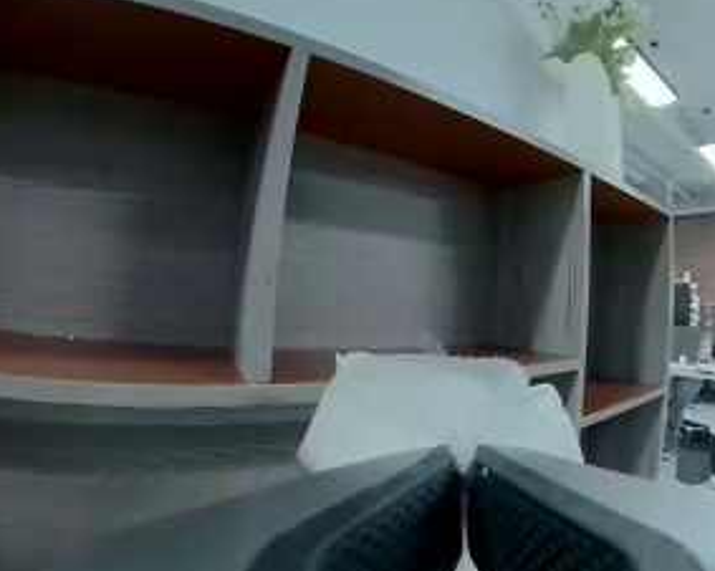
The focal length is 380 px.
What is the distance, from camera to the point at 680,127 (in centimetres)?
250.5

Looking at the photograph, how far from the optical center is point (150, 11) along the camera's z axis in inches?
7.35

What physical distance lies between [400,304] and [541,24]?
531mm

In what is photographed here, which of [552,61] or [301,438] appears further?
[552,61]

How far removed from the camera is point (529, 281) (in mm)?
403

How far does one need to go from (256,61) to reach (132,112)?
0.133 m

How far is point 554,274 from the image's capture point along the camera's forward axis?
370 millimetres

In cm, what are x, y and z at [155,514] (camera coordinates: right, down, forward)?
(-18.1, 19.3, 30.0)

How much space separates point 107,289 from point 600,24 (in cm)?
65.3

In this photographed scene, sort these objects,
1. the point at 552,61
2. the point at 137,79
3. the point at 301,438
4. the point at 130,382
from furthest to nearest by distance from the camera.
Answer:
the point at 552,61
the point at 301,438
the point at 137,79
the point at 130,382

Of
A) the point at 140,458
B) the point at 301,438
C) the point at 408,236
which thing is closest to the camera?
the point at 140,458

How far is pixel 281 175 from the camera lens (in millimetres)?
218

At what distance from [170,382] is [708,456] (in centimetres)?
283.4

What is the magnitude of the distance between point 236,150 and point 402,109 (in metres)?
0.151

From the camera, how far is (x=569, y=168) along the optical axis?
13.46 inches

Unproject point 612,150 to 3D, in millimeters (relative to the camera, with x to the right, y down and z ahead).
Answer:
(326, -180, 405)

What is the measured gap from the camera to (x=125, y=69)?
0.823 feet

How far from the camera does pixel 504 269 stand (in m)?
0.442

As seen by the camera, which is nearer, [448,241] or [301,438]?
[301,438]

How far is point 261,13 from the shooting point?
1.080 feet

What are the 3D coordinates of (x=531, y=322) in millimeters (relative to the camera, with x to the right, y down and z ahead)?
(194, 43, 397)

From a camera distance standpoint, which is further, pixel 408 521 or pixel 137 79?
pixel 137 79

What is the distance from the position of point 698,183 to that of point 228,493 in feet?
17.296
